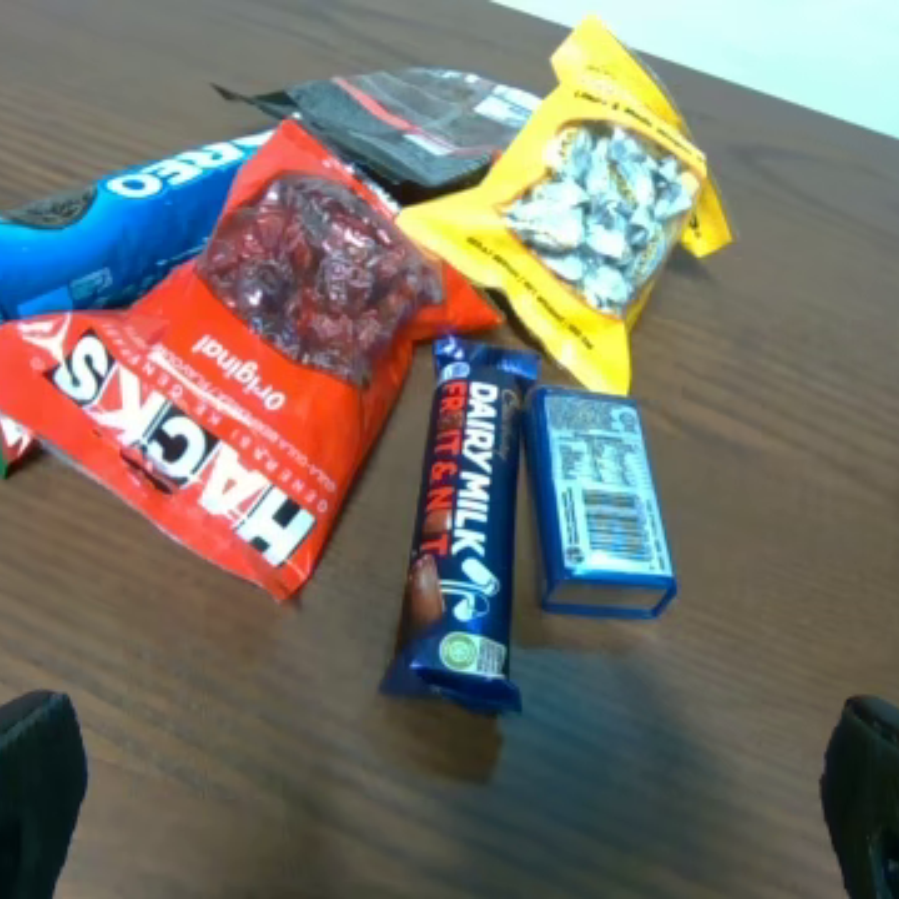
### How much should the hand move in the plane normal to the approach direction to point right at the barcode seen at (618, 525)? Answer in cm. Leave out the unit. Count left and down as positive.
(-5.3, +5.9)

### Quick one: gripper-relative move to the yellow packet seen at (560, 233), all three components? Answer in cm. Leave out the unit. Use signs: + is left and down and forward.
(-4.3, -1.0, +24.4)

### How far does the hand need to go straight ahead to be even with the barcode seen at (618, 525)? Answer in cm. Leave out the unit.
14.5

